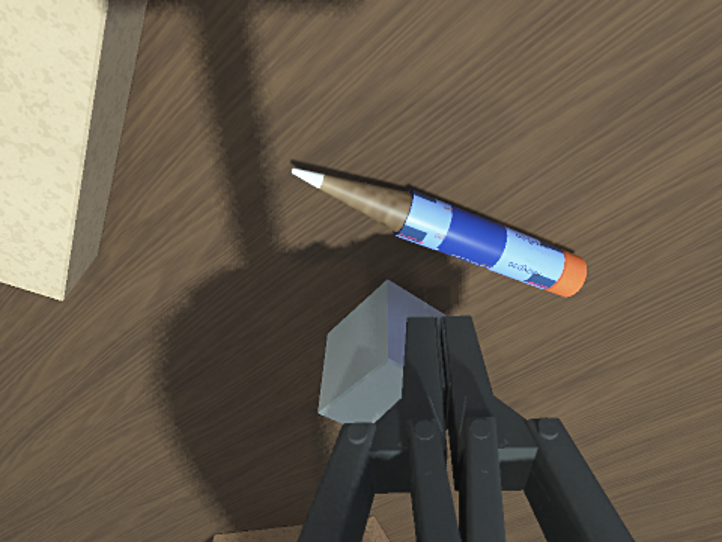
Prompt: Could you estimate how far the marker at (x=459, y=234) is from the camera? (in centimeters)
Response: 16.0 centimeters

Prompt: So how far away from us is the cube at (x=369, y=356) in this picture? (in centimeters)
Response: 17.5 centimeters

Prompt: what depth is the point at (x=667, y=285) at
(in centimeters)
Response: 19.2 centimeters

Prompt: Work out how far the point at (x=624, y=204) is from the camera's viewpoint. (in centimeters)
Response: 16.7 centimeters

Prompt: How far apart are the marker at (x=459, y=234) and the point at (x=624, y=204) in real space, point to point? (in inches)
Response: 2.6 inches

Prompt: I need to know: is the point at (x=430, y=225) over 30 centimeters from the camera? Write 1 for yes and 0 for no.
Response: 0

